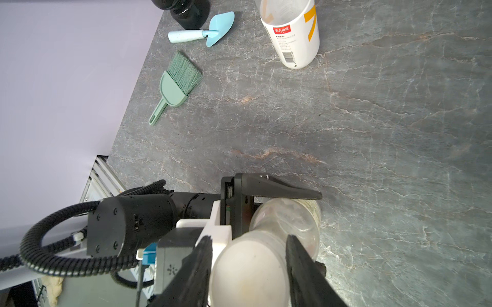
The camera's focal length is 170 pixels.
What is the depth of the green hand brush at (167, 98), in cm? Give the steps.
Actual span ≈ 18.4 cm
Edge pixels: (153, 124), (190, 62)
Span in pixels = √((190 − 153)² + (124 − 62)²) = 72 px
Depth = focal length × actual span / span in pixels = 170 × 18.4 / 72 = 43.4 cm
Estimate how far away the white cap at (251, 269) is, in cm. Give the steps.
Actual span ≈ 3.4 cm
Edge pixels: (213, 269), (286, 269)
Span in pixels = 286 − 213 = 73 px
Depth = focal length × actual span / span in pixels = 170 × 3.4 / 73 = 7.9 cm
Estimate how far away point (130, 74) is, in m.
0.543
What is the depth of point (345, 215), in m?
0.242
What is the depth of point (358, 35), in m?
0.267
